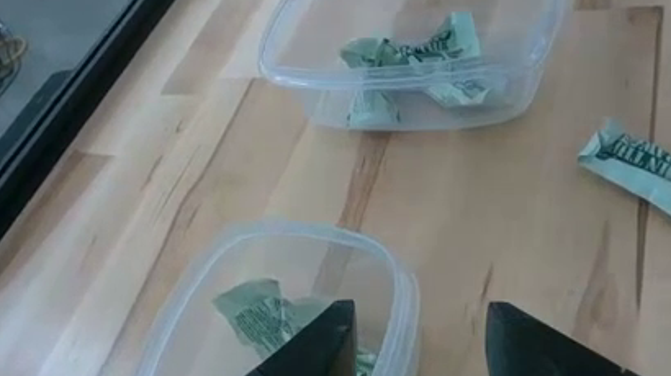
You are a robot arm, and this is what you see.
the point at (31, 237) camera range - 33 cm
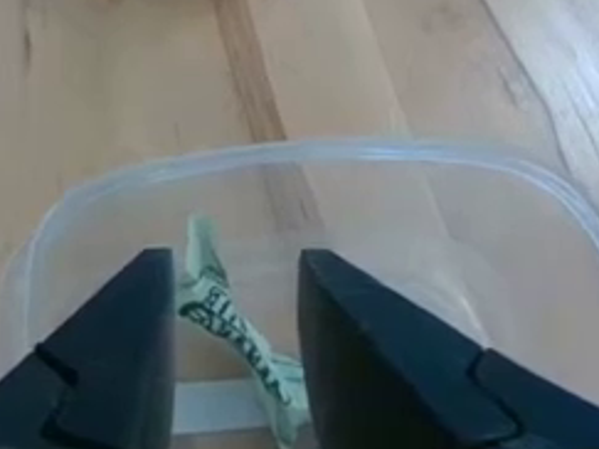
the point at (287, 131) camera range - 25 cm
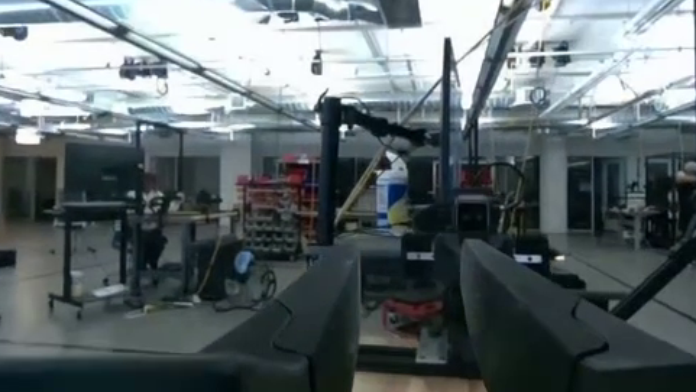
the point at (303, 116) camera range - 453 cm
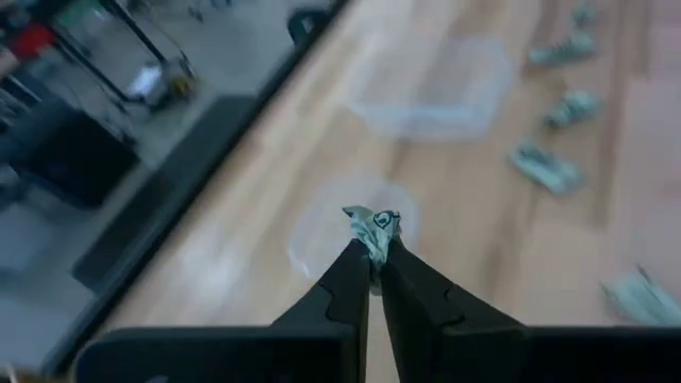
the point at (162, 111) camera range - 277 cm
